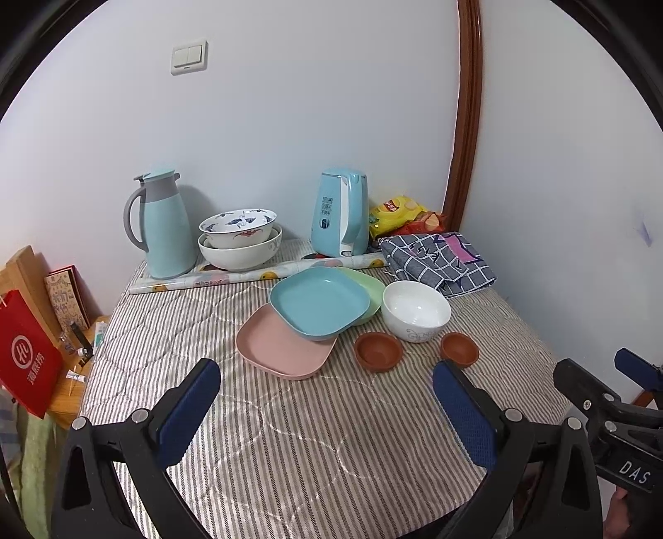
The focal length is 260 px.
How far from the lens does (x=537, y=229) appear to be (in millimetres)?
482

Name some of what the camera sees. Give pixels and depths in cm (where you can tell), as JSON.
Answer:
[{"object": "pale green plastic plate", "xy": [369, 286]}, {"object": "striped quilted tablecloth", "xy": [290, 448], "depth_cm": 25.5}, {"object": "square pink plastic plate", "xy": [282, 347], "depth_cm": 37.9}, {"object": "light blue electric kettle", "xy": [341, 218], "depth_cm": 54.4}, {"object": "light blue thermos jug", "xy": [164, 226], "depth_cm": 44.6}]

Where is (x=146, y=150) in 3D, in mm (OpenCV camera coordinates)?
(-448, -340, 442)

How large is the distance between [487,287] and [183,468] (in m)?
0.715

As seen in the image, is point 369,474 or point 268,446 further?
point 268,446

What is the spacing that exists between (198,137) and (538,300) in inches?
37.87

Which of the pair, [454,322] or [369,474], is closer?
[369,474]

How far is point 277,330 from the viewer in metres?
0.402

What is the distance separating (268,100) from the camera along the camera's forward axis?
1.567ft

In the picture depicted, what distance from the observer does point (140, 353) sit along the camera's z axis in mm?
337

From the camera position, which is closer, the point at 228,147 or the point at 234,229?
the point at 228,147

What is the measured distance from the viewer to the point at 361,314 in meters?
0.369

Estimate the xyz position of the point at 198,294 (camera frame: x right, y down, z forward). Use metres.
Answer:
(-0.262, 0.014, 0.472)

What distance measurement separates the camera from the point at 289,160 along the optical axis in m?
0.582

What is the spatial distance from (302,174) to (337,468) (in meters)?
0.630

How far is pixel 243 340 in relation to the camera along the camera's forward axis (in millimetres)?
367

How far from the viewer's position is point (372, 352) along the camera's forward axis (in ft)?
1.243

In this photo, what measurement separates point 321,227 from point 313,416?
1.364ft
